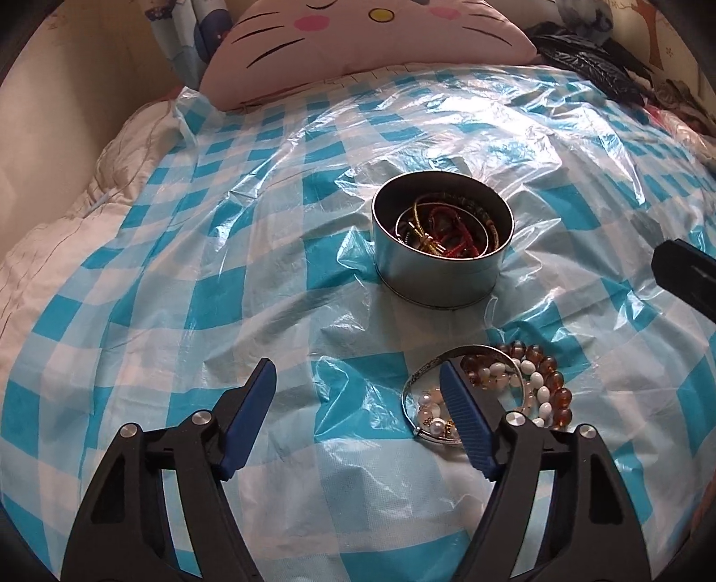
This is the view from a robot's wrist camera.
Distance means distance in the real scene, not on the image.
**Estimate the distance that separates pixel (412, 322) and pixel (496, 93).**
23.5 in

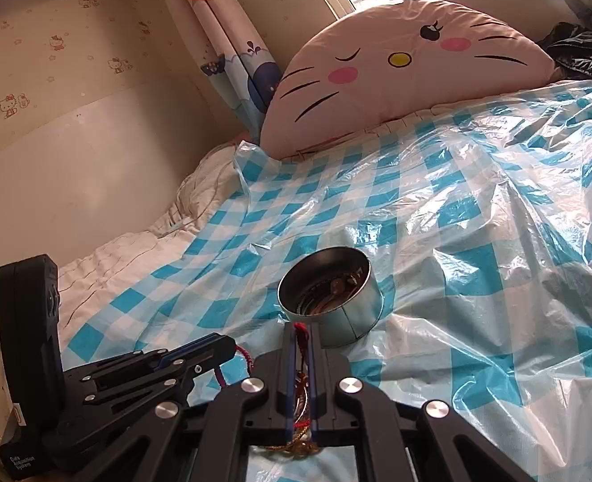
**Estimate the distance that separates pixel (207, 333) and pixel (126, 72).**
46.4 in

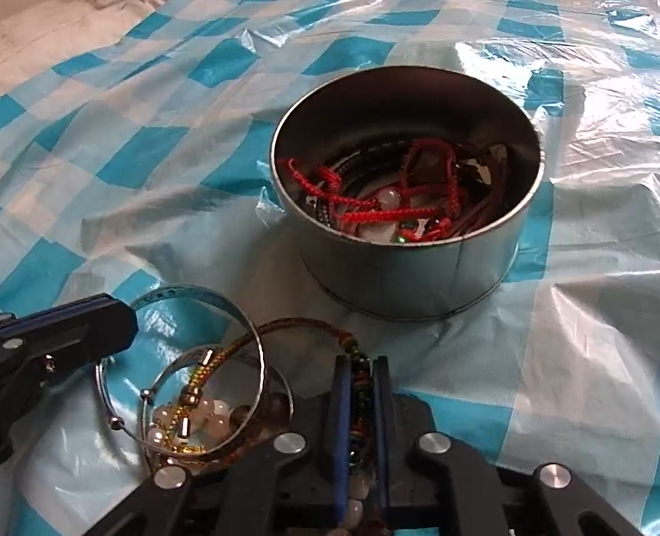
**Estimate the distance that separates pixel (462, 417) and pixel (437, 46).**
8.6 in

